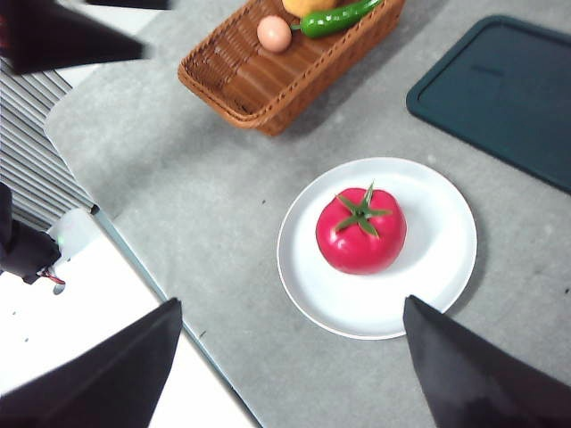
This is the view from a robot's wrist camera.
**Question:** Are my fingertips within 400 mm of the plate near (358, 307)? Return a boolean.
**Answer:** true

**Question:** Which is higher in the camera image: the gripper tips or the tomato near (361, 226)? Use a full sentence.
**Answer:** In the camera image, the tomato near (361, 226) appears higher than the gripper tips.

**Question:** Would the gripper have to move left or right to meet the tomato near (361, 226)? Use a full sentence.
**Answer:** For alignment with the tomato near (361, 226), the direction of travel is right.

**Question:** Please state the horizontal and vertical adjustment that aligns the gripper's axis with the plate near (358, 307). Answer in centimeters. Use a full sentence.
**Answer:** The sideways and vertical offset from the gripper's axis to the plate near (358, 307) is 6.0 cm to the right and 14.3 cm down.

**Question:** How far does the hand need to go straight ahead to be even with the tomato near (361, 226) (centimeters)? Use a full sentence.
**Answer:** Counting only the direction the gripper points, the tomato near (361, 226) is ahead of the jaw tips by 21.2 cm.

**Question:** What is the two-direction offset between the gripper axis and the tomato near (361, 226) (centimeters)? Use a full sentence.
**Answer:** To center the tomato near (361, 226) on the tool axis, the gripper moves 5.9 cm to the right and 6.4 cm down.

